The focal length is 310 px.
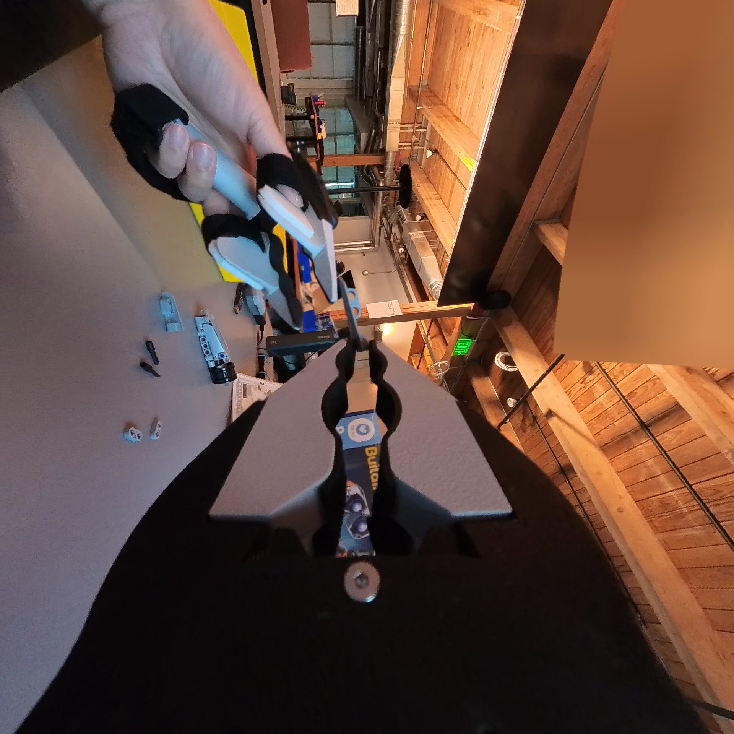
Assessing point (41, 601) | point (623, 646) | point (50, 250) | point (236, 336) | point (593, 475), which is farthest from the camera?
point (593, 475)

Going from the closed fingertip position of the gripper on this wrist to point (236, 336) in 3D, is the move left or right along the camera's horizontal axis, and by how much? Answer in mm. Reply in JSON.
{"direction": "left", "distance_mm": 230}

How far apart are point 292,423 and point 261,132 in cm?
20.6

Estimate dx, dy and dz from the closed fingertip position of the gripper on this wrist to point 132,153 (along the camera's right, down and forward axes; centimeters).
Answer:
(-13.9, -11.4, 3.1)

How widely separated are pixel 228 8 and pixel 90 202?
1.139 feet

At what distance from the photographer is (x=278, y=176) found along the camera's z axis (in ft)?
0.66

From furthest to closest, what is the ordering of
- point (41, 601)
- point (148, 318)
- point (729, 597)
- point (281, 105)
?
point (729, 597), point (281, 105), point (148, 318), point (41, 601)

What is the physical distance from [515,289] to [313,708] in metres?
4.56

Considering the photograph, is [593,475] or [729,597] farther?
[593,475]

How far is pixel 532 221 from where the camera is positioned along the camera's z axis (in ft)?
10.58

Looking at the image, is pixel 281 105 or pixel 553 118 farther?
pixel 553 118

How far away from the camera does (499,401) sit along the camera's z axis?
477.8 centimetres

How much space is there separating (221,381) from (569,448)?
3576 mm

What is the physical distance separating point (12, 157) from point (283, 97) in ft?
7.78

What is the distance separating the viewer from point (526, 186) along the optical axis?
2.90m

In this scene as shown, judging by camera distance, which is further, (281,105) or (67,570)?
(281,105)

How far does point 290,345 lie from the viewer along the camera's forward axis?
2.675 ft

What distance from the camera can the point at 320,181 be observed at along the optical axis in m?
0.24

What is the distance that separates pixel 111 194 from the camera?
9.59 inches

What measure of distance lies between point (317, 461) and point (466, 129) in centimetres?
598.2

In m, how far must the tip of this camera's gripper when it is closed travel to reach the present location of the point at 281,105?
2.35

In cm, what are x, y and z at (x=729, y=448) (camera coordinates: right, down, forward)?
(220.5, 49.4, 187.1)

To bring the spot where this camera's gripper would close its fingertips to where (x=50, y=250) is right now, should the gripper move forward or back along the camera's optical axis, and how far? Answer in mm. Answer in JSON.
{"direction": "forward", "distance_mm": 26}

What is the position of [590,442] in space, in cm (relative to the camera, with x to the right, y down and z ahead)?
(224.7, 75.5, 309.7)

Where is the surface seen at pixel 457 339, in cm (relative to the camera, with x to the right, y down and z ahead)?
(136.0, -40.9, 461.2)

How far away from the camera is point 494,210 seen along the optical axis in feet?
9.98

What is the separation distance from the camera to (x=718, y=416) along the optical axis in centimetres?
198.0
